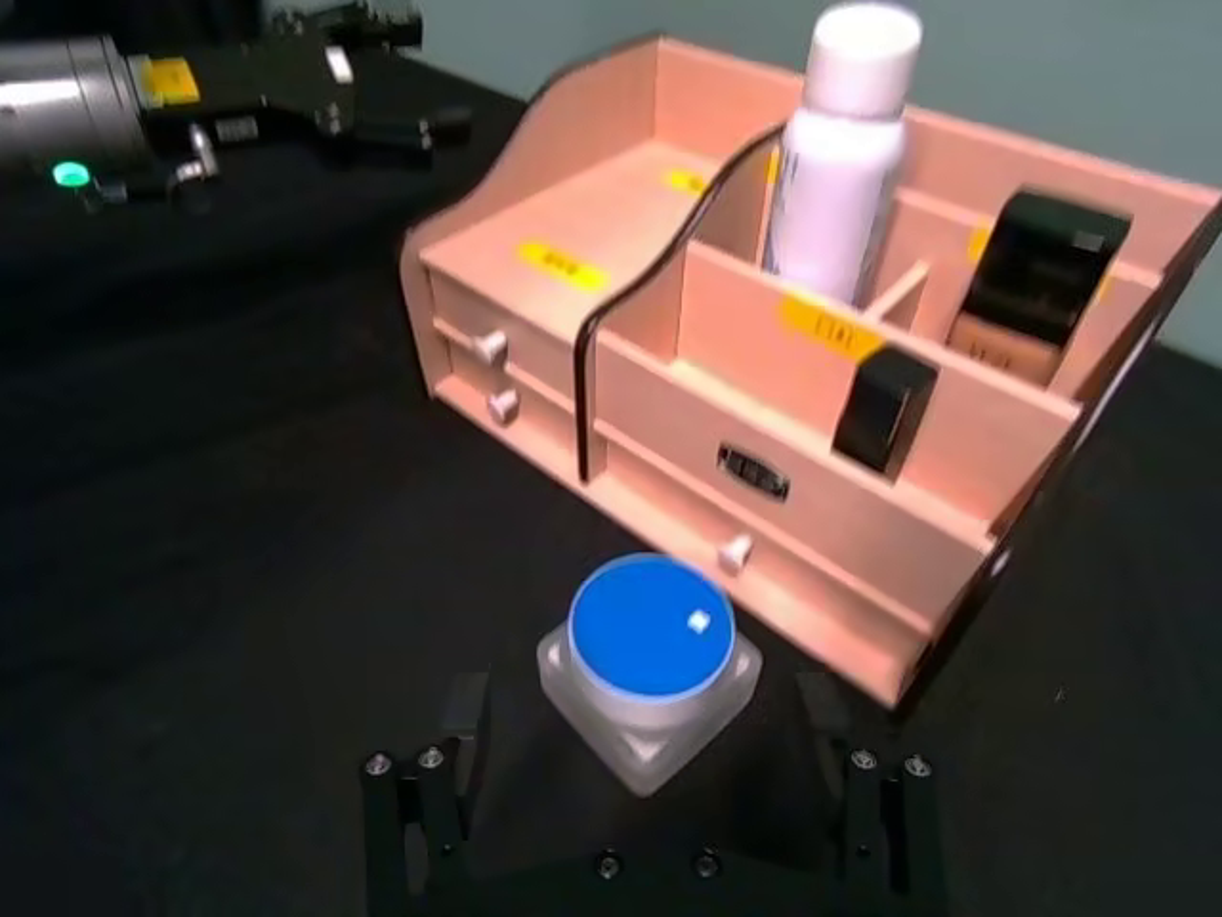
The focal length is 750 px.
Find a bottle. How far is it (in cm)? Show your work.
Position in the image: (842, 144)
Edge pixels: (783, 133), (900, 161)
Apparent size = √((900 - 783)² + (161 - 133)²) = 120 px
Physical size ≈ 4.2 cm
Depth = focal length × physical size / apparent size = 750 × 4.2 / 120 = 26.2 cm
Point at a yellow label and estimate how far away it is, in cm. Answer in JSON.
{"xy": [562, 266], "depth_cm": 34.0}
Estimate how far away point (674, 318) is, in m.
0.332
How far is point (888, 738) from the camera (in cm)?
27.2
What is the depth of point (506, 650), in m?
0.297
